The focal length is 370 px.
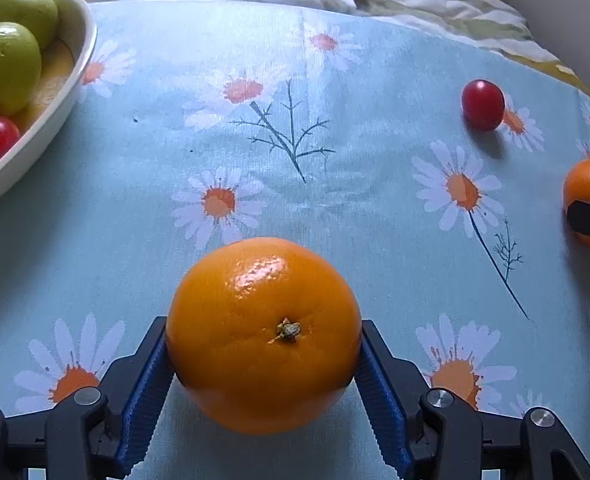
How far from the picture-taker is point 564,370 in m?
0.152

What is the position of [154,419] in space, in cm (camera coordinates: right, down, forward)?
(-3.6, 4.8, 8.4)

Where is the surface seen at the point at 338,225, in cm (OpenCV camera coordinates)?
(1.9, -0.7, 16.4)

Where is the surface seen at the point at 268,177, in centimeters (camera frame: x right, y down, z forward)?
(-1.2, -2.9, 16.9)

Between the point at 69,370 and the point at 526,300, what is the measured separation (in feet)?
0.708

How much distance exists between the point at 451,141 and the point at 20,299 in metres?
0.239

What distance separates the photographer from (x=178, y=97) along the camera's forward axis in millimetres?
182

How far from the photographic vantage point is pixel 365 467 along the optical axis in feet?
0.400

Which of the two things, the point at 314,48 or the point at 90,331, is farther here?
the point at 314,48

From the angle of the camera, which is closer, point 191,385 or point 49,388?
point 191,385

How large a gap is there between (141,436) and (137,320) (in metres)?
0.067

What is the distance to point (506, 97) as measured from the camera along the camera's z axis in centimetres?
23.8

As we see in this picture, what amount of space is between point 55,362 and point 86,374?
0.048ft

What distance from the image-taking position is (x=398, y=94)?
21.1cm

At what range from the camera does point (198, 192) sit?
0.159 meters

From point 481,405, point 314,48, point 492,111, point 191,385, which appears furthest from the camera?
point 314,48

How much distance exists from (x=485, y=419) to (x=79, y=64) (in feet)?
0.665

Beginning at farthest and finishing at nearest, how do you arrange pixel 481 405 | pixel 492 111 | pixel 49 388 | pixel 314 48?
pixel 314 48
pixel 492 111
pixel 481 405
pixel 49 388

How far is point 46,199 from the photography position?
0.145 meters

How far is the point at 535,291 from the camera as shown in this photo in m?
0.168

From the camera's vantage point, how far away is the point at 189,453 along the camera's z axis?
4.50 inches

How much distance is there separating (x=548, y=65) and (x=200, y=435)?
2.365ft

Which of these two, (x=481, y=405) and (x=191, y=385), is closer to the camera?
(x=191, y=385)
